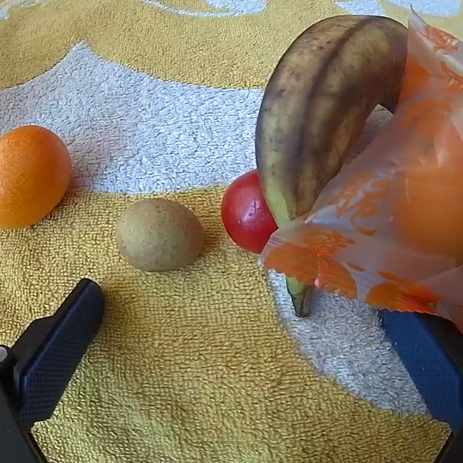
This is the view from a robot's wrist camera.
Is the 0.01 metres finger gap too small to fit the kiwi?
Yes.
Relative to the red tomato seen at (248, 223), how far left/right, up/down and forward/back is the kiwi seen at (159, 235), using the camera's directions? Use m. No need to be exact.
left: 0.03; down: 0.00; back: 0.00
